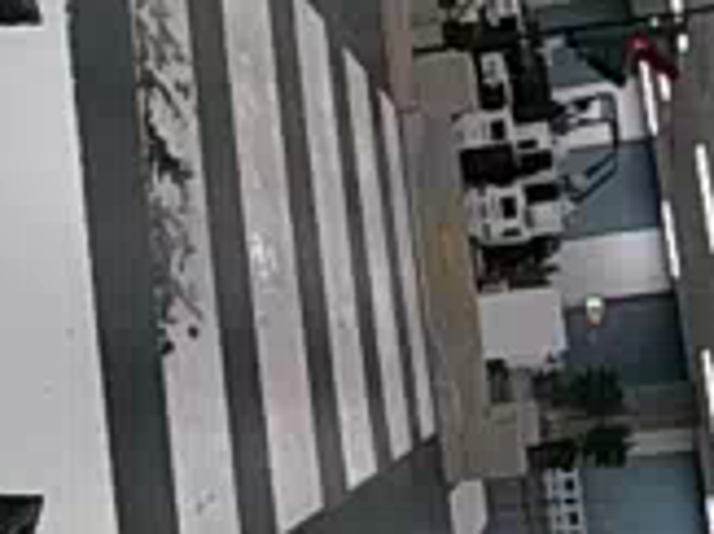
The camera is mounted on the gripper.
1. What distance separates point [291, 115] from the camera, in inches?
About 154.1 in.
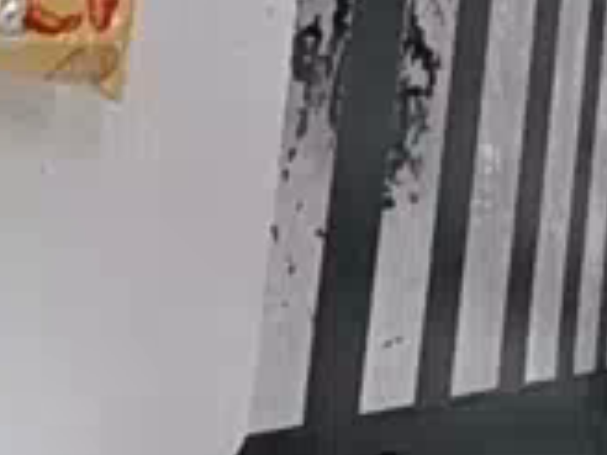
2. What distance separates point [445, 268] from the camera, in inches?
About 114.1 in.
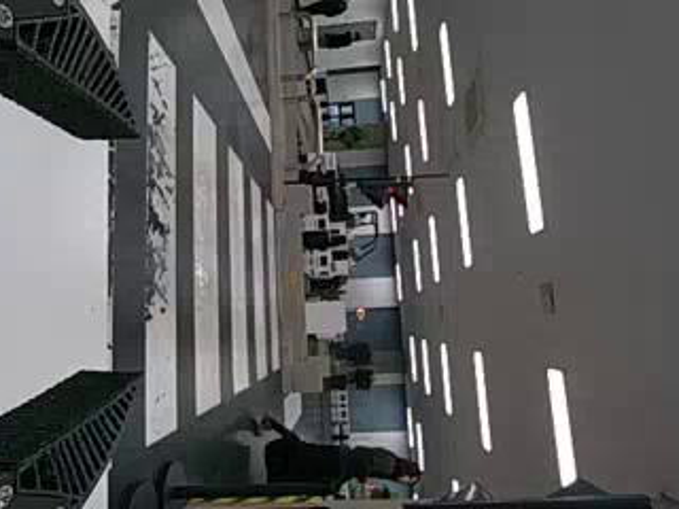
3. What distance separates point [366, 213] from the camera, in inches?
About 487.0 in.
